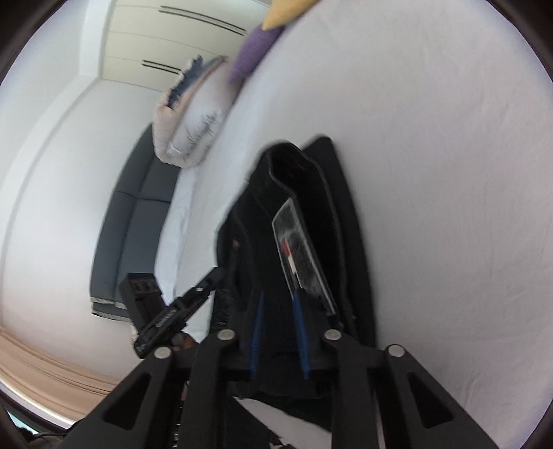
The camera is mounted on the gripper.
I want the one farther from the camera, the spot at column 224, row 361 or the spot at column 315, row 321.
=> spot at column 315, row 321
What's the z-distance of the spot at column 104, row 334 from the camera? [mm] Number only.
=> 1155
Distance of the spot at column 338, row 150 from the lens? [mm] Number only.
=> 185
